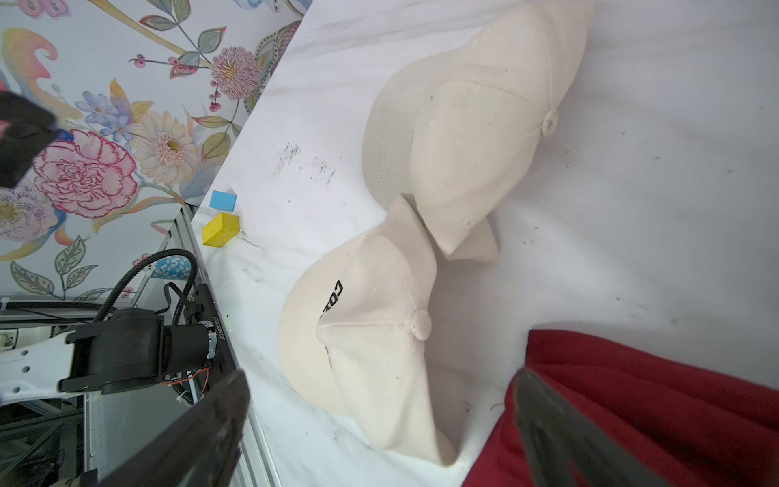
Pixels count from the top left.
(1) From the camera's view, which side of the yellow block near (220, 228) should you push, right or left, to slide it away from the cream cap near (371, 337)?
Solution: right
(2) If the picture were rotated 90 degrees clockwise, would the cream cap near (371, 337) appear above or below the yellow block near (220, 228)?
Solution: below
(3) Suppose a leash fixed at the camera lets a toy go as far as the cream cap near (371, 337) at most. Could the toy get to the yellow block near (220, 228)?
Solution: no
